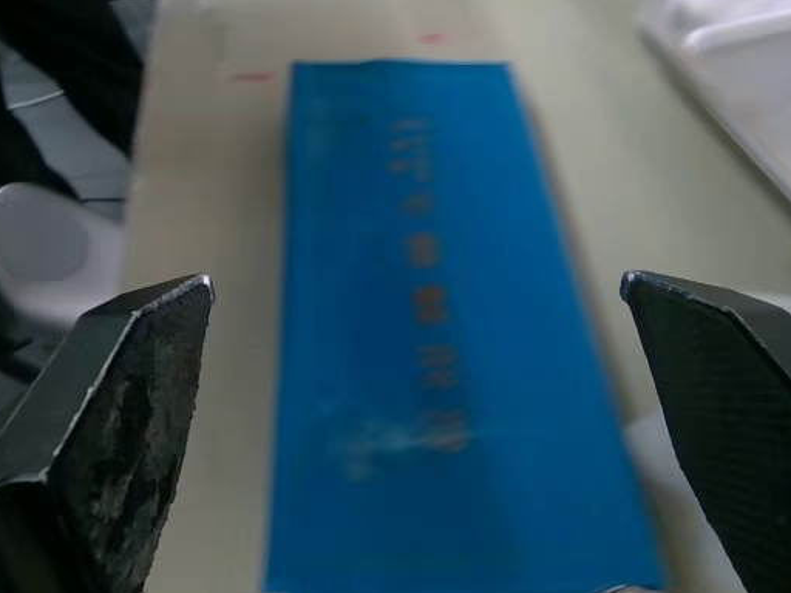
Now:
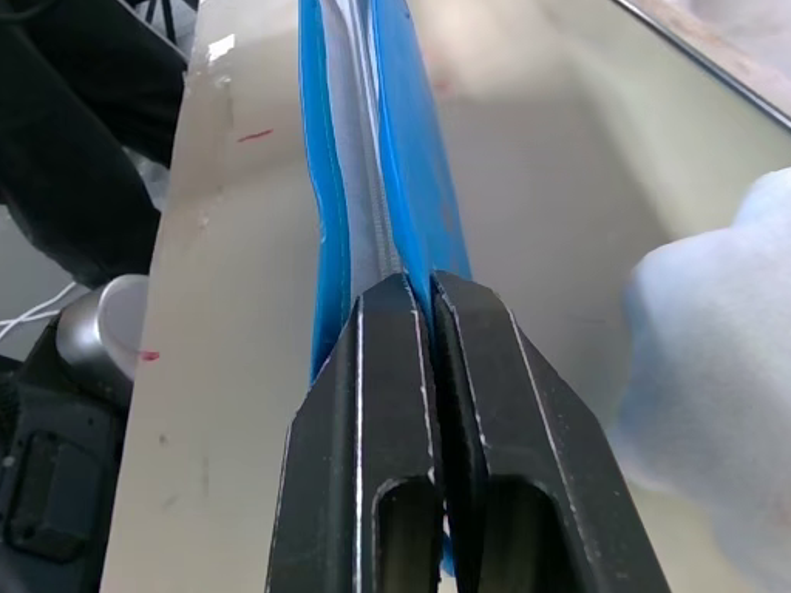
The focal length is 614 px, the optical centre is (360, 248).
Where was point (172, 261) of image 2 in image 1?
[150, 199]
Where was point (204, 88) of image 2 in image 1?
[187, 8]
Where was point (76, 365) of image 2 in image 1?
out of view
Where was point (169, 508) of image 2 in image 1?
hidden
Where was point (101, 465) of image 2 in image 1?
out of view
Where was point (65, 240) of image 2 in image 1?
out of view
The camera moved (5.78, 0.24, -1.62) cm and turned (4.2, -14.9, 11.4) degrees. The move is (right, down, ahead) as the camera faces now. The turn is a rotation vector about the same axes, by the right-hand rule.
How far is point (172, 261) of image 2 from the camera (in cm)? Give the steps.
In image 1: (150, 199)
Lens distortion: small
Corrected for the turn = (150, 199) rotated by (-4.2, 14.9, -11.4) degrees = (316, 270)
Shift in x = 316 − 172 = 144 px
Pixels from centre = 316 − 360 = -44 px
Depth = (focal length × move right − pixels from centre × move ahead) / shift = (614 × 5.78 − (-44) × (-1.62)) / 144 = (3548.92 − 71.28) / 144 = 3477.64 / 144 = 24.2 cm
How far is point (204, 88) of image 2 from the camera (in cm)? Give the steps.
In image 1: (187, 8)
Lens distortion: small
Corrected for the turn = (187, 8) rotated by (-4.2, 14.9, -11.4) degrees = (316, 89)
Shift in x = 316 − 204 = 112 px
Pixels from centre = 316 − 360 = -44 px
Depth = (focal length × move right − pixels from centre × move ahead) / shift = (614 × 5.78 − (-44) × (-1.62)) / 112 = (3548.92 − 71.28) / 112 = 3477.64 / 112 = 31.1 cm
